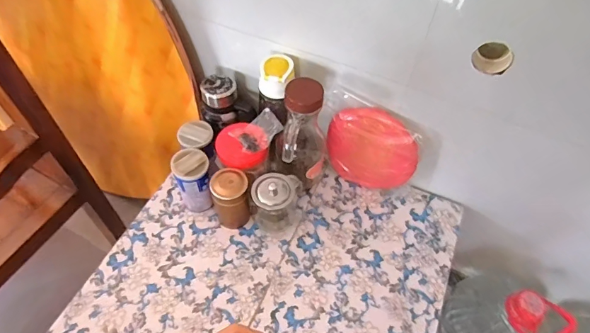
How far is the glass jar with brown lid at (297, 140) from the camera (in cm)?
74.0
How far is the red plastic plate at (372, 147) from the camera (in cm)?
78.2
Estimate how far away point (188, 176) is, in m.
0.722
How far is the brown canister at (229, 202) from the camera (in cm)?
74.3
